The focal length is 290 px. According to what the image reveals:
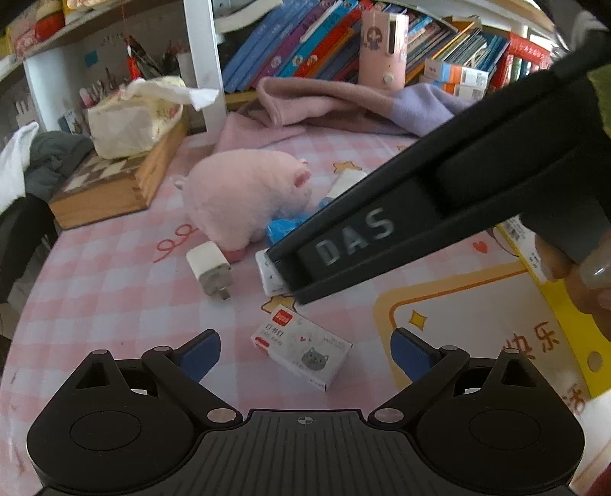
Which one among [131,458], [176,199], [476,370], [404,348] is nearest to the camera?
[131,458]

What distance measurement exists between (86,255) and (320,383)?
0.897ft

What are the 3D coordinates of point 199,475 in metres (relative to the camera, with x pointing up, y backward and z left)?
(-0.040, -0.040, 0.021)

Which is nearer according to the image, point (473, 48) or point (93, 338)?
point (93, 338)

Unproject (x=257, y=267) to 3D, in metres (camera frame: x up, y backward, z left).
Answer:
(-0.003, -0.224, 0.039)

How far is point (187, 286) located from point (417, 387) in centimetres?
19.0

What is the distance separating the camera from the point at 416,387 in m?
0.07

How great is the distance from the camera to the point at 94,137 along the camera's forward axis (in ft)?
0.81

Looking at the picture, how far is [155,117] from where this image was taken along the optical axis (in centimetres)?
26.2

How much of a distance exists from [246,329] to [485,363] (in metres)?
0.15

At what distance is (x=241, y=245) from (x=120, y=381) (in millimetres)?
162

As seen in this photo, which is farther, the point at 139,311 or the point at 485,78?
the point at 485,78

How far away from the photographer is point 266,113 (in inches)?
13.65

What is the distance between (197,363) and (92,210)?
28.2cm

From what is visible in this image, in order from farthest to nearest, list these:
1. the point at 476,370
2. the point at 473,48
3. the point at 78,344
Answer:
1. the point at 473,48
2. the point at 78,344
3. the point at 476,370

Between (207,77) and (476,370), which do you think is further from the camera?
(207,77)

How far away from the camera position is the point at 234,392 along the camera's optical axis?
0.16 meters

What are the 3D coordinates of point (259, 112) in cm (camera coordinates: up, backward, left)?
(21.3, -36.0, 6.8)

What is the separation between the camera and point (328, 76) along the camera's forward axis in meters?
0.46

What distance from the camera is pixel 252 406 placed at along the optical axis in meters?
0.15

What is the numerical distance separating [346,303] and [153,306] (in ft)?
0.48

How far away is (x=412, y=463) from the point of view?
4.4cm

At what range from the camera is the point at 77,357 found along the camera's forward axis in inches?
6.50
